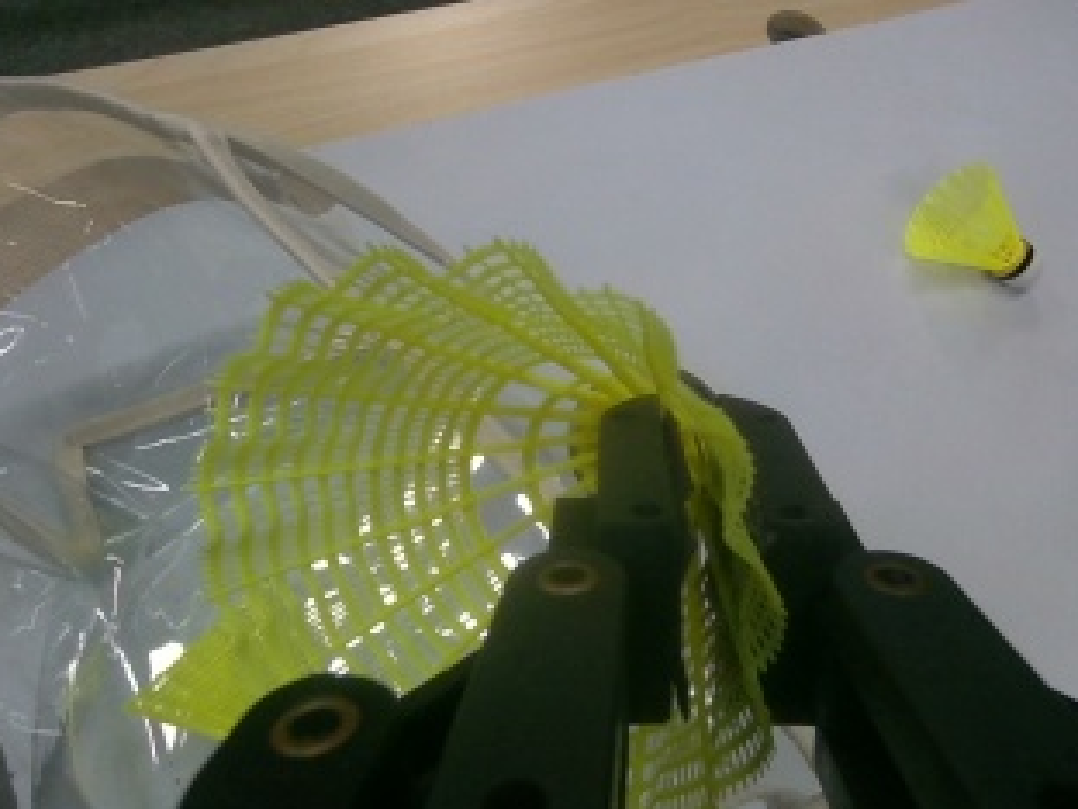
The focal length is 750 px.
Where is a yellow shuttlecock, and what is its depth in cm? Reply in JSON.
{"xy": [962, 233], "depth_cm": 44.0}
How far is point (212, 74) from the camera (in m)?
0.434
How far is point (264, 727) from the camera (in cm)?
5.8
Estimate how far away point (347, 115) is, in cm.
44.0
